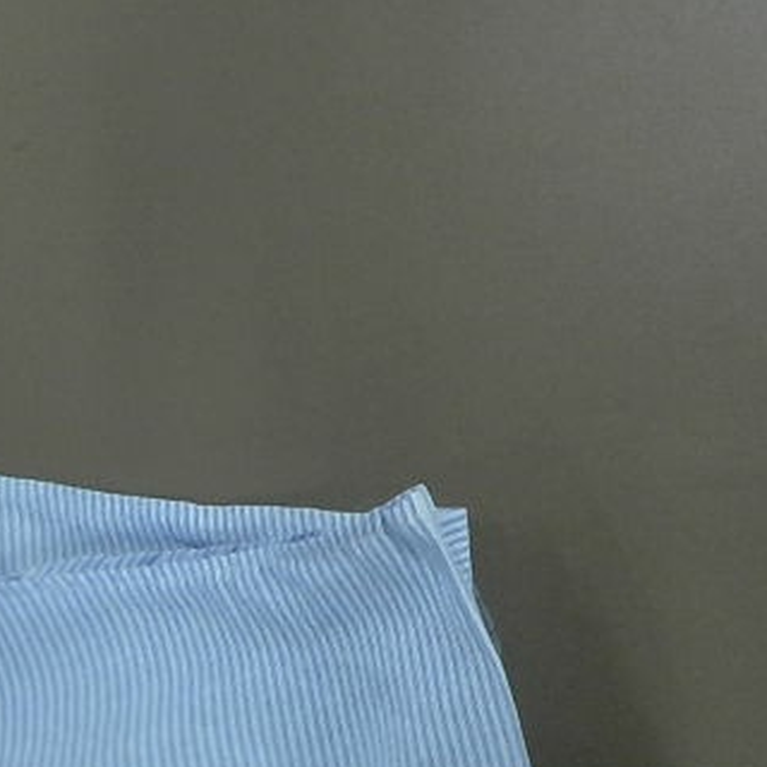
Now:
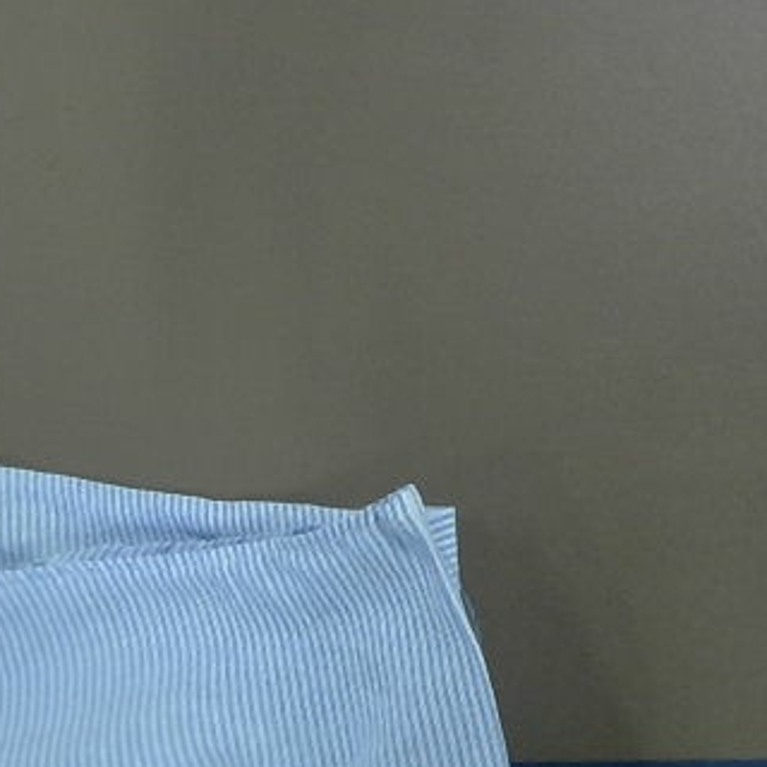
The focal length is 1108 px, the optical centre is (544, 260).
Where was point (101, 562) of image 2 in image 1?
[82, 575]
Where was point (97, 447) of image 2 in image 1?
[74, 450]
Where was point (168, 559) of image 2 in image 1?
[156, 570]
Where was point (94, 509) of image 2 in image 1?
[73, 517]
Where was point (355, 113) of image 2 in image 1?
[350, 87]
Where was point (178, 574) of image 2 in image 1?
[167, 586]
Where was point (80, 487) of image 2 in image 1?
[57, 494]
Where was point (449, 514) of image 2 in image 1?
[461, 515]
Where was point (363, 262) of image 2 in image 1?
[361, 246]
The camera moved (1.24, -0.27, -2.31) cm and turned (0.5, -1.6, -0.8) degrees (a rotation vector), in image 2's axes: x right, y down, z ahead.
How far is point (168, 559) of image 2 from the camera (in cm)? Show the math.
In image 1: (156, 570)
Lens distortion: small
With the camera's turn undone = (156, 570) rotated by (-0.5, 1.6, 0.8) degrees = (185, 572)
Shift in x = 185 - 168 = 17 px
Pixels from centre = 185 - 544 = -359 px
Depth = (focal length * move right - pixels from centre * move ahead) / shift = (1108 * 1.24 - (-359) * (-2.31)) / 17 = (1373.92 - 829.29) / 17 = 544.63 / 17 = 32.0 cm
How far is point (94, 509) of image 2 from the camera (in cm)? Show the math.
In image 1: (73, 517)
Lens distortion: small
With the camera's turn undone = (73, 517) rotated by (-0.5, 1.6, 0.8) degrees = (105, 518)
Shift in x = 105 - 94 = 11 px
Pixels from centre = 105 - 544 = -439 px
Depth = (focal length * move right - pixels from centre * move ahead) / shift = (1108 * 1.24 - (-439) * (-2.31)) / 11 = (1373.92 - 1014.09) / 11 = 359.83 / 11 = 32.7 cm
